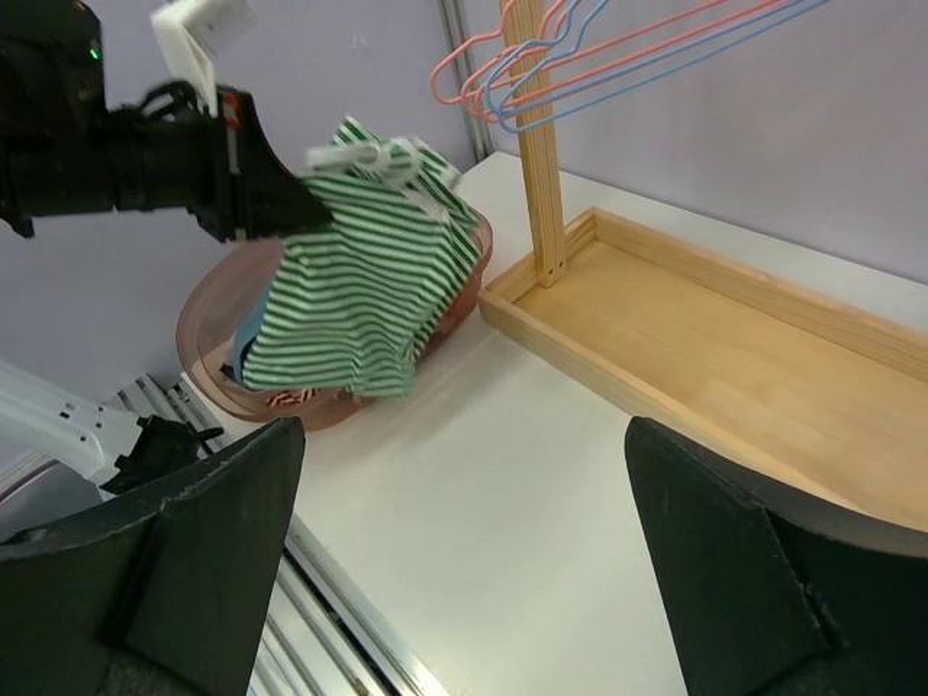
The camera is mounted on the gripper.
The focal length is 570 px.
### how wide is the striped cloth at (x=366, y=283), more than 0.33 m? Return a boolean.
false

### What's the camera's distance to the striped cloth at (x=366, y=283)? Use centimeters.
50 cm

